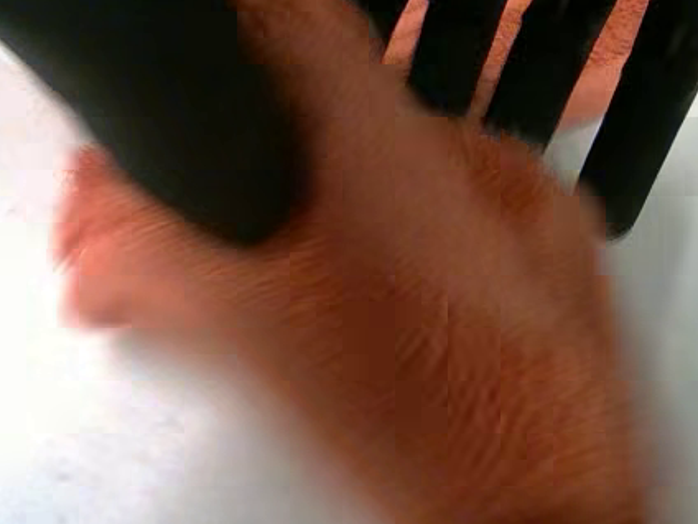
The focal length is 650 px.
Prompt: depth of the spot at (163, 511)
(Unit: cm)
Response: 12.6 cm

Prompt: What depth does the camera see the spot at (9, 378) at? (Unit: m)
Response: 0.135 m

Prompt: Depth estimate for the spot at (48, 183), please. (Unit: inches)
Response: 6.1 in

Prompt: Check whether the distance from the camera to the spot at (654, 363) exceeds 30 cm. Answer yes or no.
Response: no

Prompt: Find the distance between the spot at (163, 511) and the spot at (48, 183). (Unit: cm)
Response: 7.9 cm

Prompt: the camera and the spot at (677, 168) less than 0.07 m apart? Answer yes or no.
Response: no

